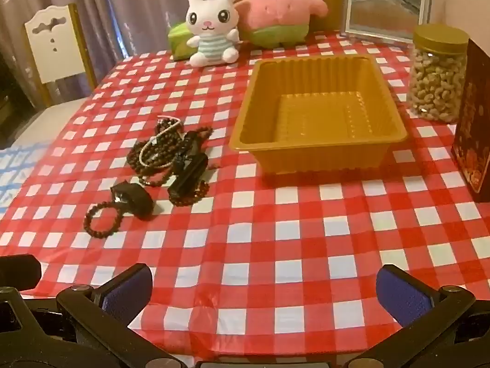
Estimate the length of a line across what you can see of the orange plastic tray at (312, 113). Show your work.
Actual size ≈ 20.7 cm
Edges: (237, 117), (397, 109)
Size in the image = √((397 − 237)² + (117 − 109)²) = 160 px
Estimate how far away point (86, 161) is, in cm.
53.3
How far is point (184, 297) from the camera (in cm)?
32.5
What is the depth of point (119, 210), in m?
0.428
